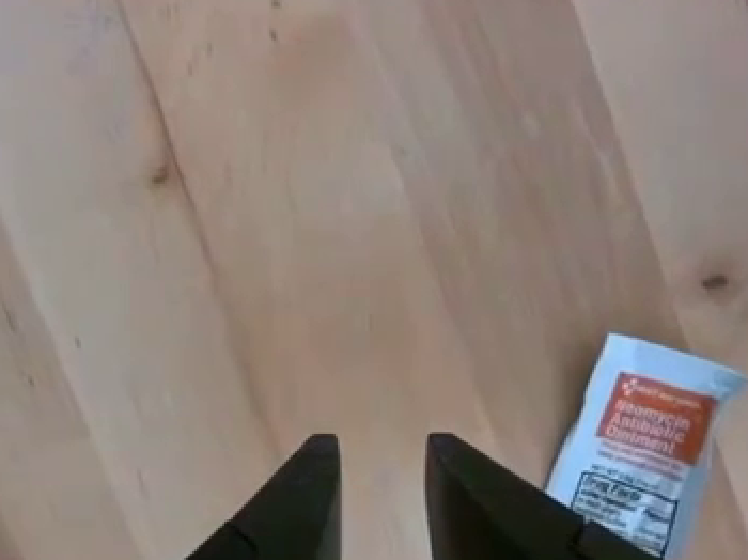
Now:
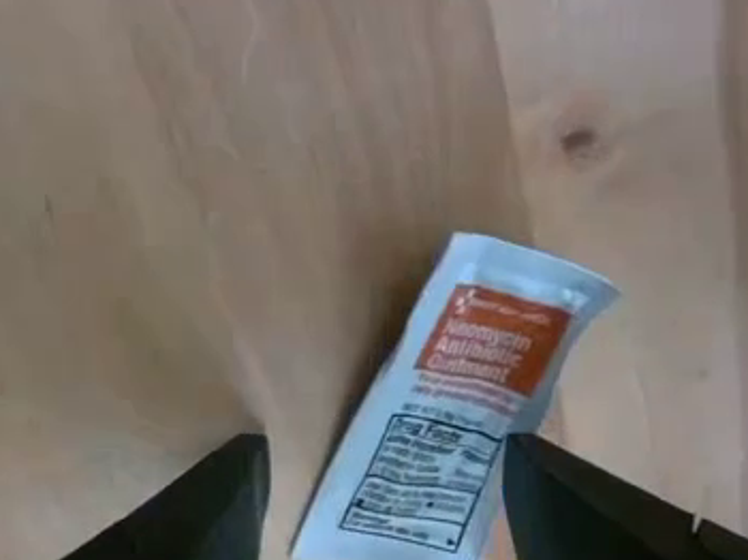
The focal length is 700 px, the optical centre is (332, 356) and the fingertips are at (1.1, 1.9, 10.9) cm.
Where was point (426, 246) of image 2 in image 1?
[598, 343]
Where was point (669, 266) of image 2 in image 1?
out of view
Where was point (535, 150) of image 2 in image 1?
[682, 288]
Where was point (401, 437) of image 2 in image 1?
[592, 492]
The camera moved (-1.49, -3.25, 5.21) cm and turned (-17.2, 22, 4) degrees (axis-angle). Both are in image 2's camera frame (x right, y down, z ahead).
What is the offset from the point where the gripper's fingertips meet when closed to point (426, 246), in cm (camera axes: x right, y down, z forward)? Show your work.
Match in image 1: (598, 343)
Lens distortion: small
Without the rotation = (598, 343) rotated by (17.2, -22, -4) degrees = (313, 122)
Parallax in y = 122 - 246 = -124 px
Pixels from centre = 122 - 356 = -234 px
Depth = (focal length × move down - pixels from centre × move ahead) / parallax = (700 × (-3.25) - (-234) × 5.21) / (-124) = (-2275 - (-1219.14)) / (-124) = -1055.86 / (-124) = 8.5 cm
Right of the camera = (x - centre x) × depth / focal length = (426 - 332) × 8.5 / 700 = 1.1 cm
Down from the camera = (y - centre y) × depth / focal length = (246 - 356) × 8.5 / 700 = -1.3 cm
Offset = (right, down, depth) - fingertips = (1.1, -1.3, 8.5) - (1.1, 1.9, 10.9) = (0.0, -3.2, -2.4) cm
Between the fingers? no
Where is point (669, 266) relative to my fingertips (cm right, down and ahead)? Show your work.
Match in image 1: out of view, so can't triangulate
Depth by eye ≈ 10.6 cm
Right of the camera = (x - centre x) × depth / focal length = (669 - 332) × 10.6 / 700 = 5.1 cm
Down from the camera = (y - centre y) × depth / focal length = (266 - 356) × 10.6 / 700 = -1.4 cm
Offset = (right, down, depth) - fingertips = (5.1, -1.4, 10.6) - (1.1, 1.9, 10.9) = (4.0, -3.3, -0.3) cm
Between the fingers? no
